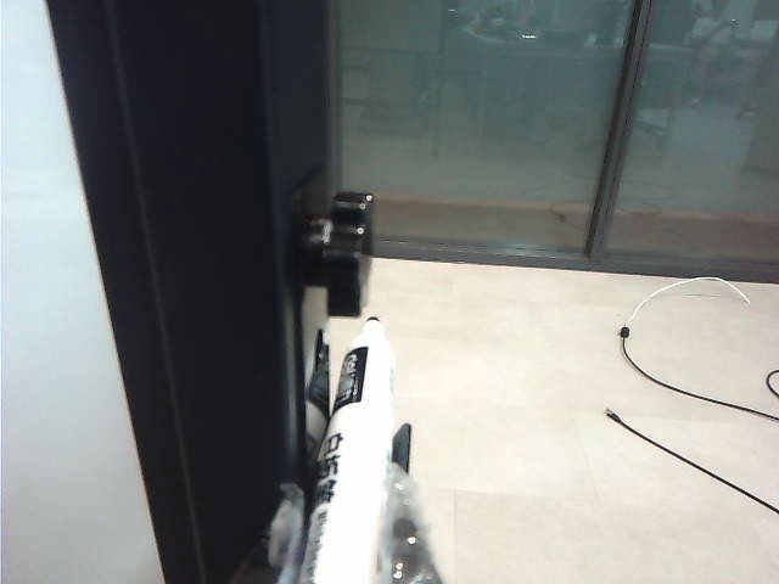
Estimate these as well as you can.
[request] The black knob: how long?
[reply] 2.1 cm
